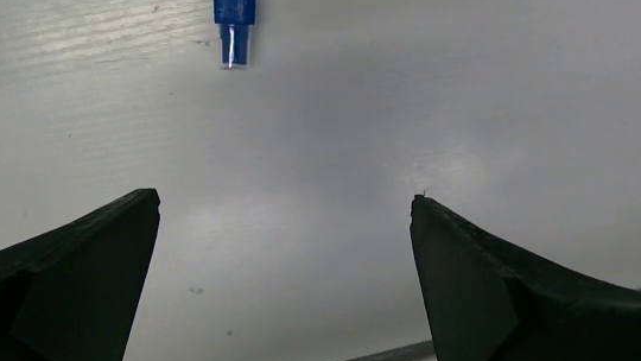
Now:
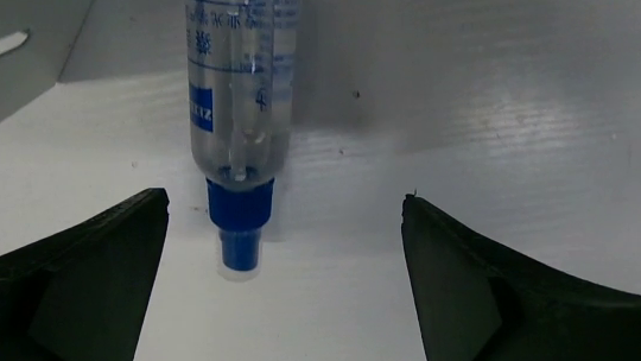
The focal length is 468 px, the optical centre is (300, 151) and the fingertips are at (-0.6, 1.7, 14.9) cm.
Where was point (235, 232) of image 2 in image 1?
[232, 25]
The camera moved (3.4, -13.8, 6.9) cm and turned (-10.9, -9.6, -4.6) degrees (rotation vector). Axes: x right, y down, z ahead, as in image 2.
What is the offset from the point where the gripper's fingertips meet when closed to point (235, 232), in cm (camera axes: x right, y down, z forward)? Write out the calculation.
Match in image 1: (232, 25)
Lens distortion: small
With the camera's turn undone = (232, 25) rotated by (10.9, 9.6, 4.6) degrees = (324, -78)
Shift in y = -78 - 232 = -310 px
Pixels from centre = -78 - 151 = -229 px
Depth = (focal length × move down - pixels from centre × move ahead) / shift = (468 × (-13.8) - (-229) × 6.9) / (-310) = (-6458.4 - (-1580.1)) / (-310) = -4878.3 / (-310) = 15.7 cm
Right of the camera = (x - centre x) × depth / focal length = (235 - 300) × 15.7 / 468 = -2.2 cm
Down from the camera = (y - centre y) × depth / focal length = (232 - 151) × 15.7 / 468 = 2.7 cm
Offset = (right, down, depth) - fingertips = (-2.2, 2.7, 15.7) - (-0.6, 1.7, 14.9) = (-1.6, 1.0, 0.8) cm
Between the fingers? maybe
